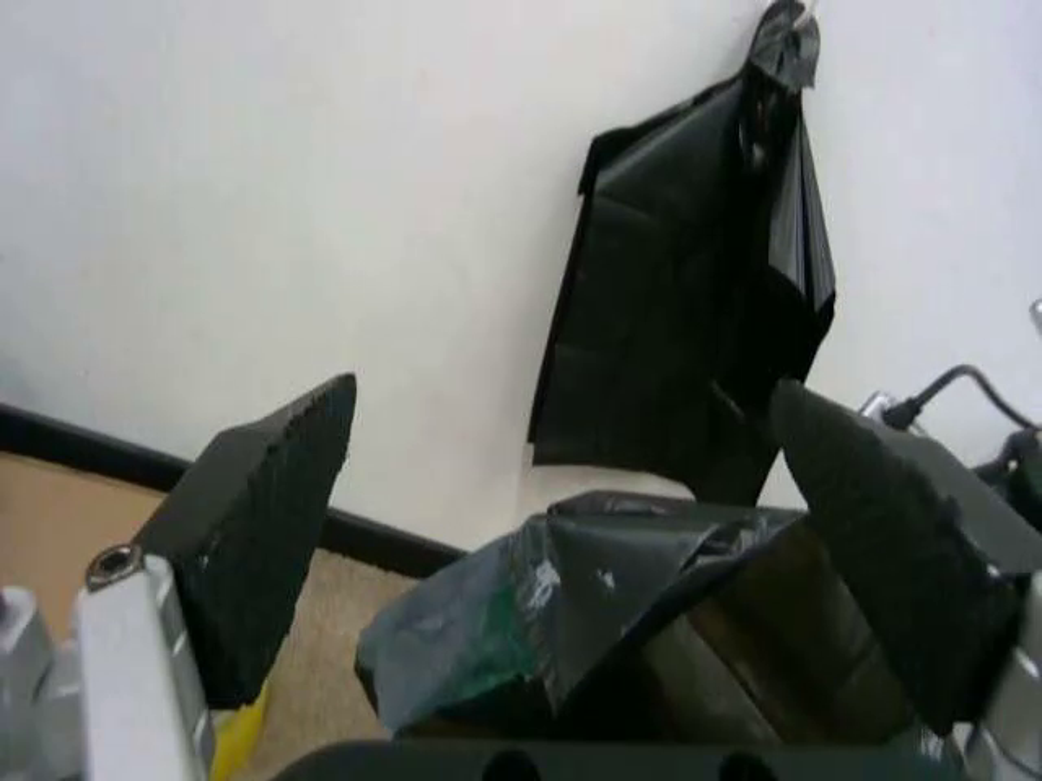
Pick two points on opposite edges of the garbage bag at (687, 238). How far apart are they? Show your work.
Actual span ≈ 24.2 cm
Endpoints: (581, 216), (833, 269)
Span in pixels = √((833 - 581)² + (269 - 216)²) = 258 px
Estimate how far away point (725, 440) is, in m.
0.61
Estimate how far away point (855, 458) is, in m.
0.10
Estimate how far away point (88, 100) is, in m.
0.50
